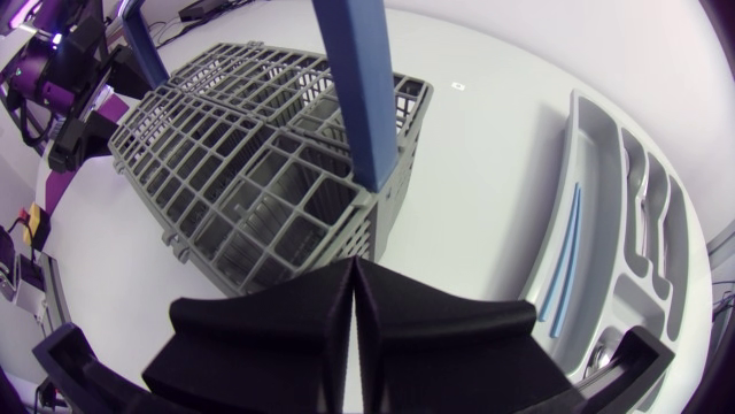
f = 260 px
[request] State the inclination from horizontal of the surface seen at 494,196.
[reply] 0°
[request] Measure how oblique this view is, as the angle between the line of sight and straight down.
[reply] 29°
